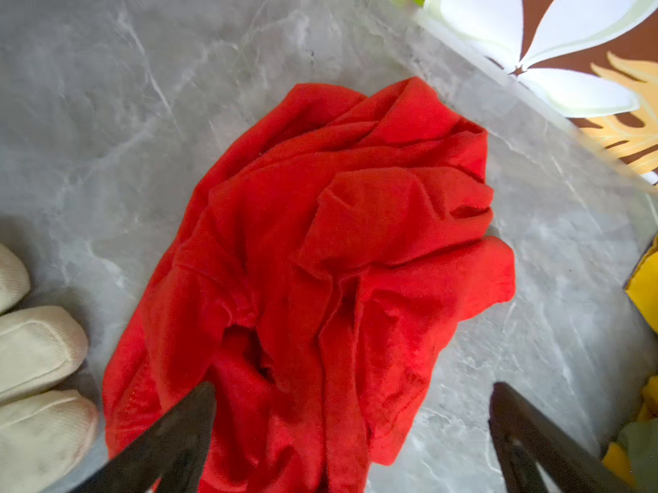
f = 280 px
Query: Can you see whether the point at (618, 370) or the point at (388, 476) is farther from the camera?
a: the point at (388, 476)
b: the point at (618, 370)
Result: b
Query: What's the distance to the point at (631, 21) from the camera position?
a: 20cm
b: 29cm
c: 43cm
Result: a
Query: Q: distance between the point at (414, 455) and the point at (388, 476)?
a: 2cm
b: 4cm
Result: a
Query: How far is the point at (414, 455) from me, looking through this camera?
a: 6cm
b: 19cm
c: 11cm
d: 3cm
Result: b
